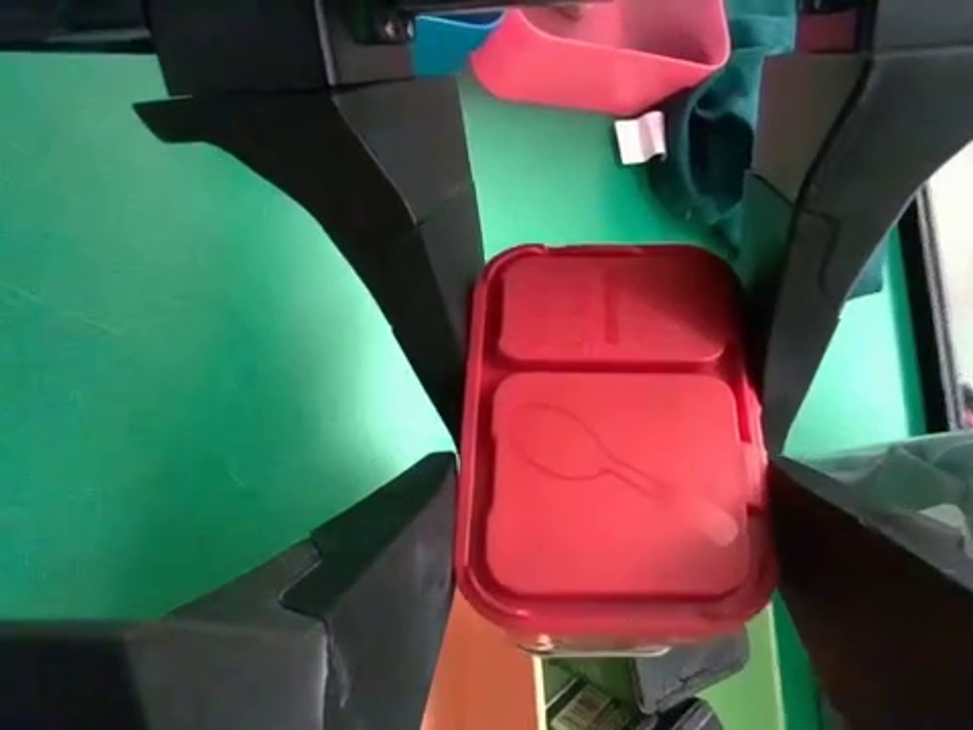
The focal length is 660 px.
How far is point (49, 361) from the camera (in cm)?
24.4
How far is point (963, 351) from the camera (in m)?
1.980
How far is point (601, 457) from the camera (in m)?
0.100
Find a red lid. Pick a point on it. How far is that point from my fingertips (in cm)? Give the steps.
Where the fingertips would meet: pixel (622, 480), depth: about 10.9 cm
Red lid: pixel (615, 546), depth: about 9.4 cm
Ahead = object depth - fingertip depth = 9.4 - 10.9 = -1.5 cm
Right of the fingertips: about -0.2 cm
Down from the fingertips: about 0.7 cm
Distance = sqrt(ahead^2 + right^2 + down^2) = sqrt((-1.5)^2 + (-0.2)^2 + 0.7^2) = 1.7 cm
